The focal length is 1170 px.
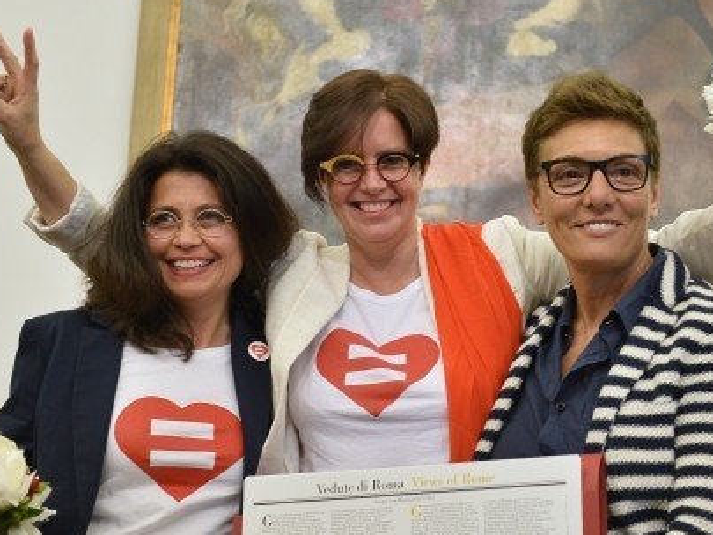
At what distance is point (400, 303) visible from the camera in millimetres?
2356

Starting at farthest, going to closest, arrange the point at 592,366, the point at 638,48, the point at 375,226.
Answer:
the point at 638,48, the point at 375,226, the point at 592,366

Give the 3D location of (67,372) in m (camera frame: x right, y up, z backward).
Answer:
(-0.55, -0.20, -2.25)

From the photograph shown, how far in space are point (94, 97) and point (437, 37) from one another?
1226mm

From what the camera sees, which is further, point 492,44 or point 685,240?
point 492,44

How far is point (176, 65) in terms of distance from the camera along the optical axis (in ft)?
13.3

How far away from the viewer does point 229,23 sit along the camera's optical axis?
13.3 feet

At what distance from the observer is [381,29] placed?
3.93m

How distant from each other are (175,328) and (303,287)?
0.89 feet

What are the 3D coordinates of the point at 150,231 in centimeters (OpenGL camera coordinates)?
(-42, 7, -240)

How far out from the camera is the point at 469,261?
7.87 ft

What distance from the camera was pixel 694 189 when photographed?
3.55 metres

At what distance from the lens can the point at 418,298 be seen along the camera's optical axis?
237 cm

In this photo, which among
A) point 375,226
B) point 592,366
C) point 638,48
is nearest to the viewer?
point 592,366

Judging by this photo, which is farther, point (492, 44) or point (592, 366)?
point (492, 44)

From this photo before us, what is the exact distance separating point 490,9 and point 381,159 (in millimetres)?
1709

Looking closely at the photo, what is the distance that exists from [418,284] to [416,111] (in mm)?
350

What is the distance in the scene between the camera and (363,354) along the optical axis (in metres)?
2.27

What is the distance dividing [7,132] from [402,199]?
2.70 ft

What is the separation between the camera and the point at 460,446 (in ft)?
7.02

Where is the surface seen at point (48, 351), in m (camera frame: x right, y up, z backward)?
(-0.60, -0.16, -2.30)

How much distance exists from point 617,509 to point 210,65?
8.76 ft
